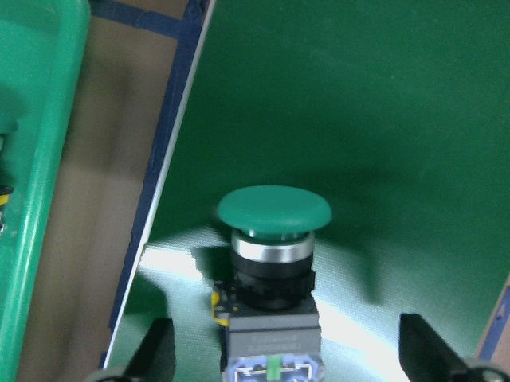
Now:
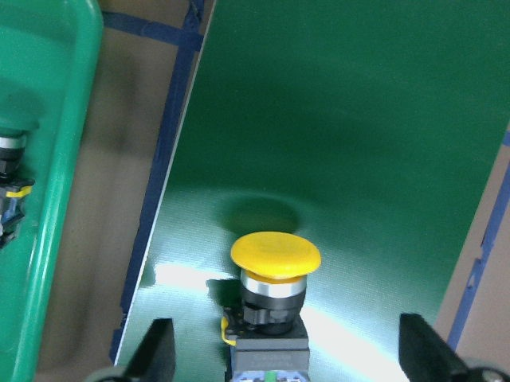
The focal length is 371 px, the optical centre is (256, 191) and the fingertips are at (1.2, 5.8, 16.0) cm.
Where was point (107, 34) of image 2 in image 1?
[97, 24]
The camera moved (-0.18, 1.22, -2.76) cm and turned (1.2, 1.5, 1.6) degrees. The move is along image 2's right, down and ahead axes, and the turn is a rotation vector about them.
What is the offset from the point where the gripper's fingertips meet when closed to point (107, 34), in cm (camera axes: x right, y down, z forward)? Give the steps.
In image 1: (97, 24)
Lens distortion: small
Without the rotation = (97, 24) rotated by (-1.2, -1.5, -1.6) degrees = (82, 36)
Parallax in x = 82 - 107 = -25 px
Pixels from centre = 82 - 256 = -174 px
Depth = (focal length * move right - pixels from centre * move ahead) / parallax = (371 * (-0.18) - (-174) * (-2.76)) / (-25) = (-66.78 - 480.24) / (-25) = -547.02 / (-25) = 21.9 cm
Right of the camera = (x - centre x) * depth / focal length = (107 - 256) * 21.9 / 371 = -8.8 cm
Down from the camera = (y - centre y) * depth / focal length = (34 - 191) * 21.9 / 371 = -9.3 cm
Offset = (right, down, depth) - fingertips = (-8.8, -9.3, 21.9) - (1.2, 5.8, 16.0) = (-10.0, -15.1, 5.9) cm
Between the fingers? no
